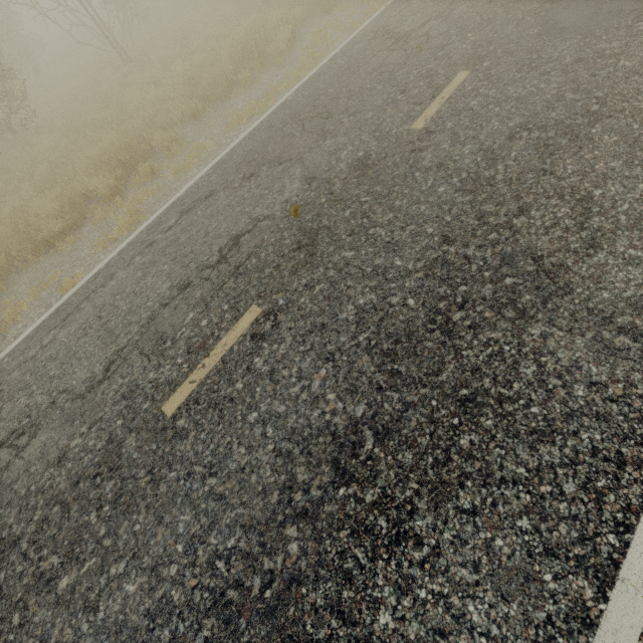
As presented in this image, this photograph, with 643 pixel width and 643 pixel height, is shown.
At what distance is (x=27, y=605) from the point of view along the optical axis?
2.78 m

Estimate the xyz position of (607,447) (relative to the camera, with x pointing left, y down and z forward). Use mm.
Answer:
(-1985, 876, 2232)

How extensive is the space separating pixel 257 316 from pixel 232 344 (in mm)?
414

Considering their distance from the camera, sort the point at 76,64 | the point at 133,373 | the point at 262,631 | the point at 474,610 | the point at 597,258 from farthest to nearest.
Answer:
the point at 76,64 > the point at 133,373 > the point at 597,258 > the point at 262,631 > the point at 474,610

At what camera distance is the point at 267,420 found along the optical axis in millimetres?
3008

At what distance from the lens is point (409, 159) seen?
171 inches

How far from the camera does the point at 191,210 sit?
555 cm

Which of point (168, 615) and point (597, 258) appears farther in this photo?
point (597, 258)

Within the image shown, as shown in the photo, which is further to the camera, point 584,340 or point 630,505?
point 584,340

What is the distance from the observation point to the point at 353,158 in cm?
477

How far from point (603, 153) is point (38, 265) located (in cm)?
954

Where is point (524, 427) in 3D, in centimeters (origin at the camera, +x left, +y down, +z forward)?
(-153, 80, 241)

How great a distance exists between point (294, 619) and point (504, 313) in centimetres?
288

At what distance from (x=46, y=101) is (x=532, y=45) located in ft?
59.6

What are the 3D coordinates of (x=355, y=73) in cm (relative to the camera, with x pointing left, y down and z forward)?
(-66, -486, 631)

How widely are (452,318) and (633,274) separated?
5.00 feet

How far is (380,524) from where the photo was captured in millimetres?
2355

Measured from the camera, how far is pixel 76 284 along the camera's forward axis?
5543 millimetres

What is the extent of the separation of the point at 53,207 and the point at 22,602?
747 centimetres

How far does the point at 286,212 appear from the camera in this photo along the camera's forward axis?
4.58m

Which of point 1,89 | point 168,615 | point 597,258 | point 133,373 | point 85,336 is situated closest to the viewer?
point 168,615

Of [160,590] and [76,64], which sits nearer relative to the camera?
[160,590]

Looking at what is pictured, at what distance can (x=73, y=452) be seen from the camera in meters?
3.50
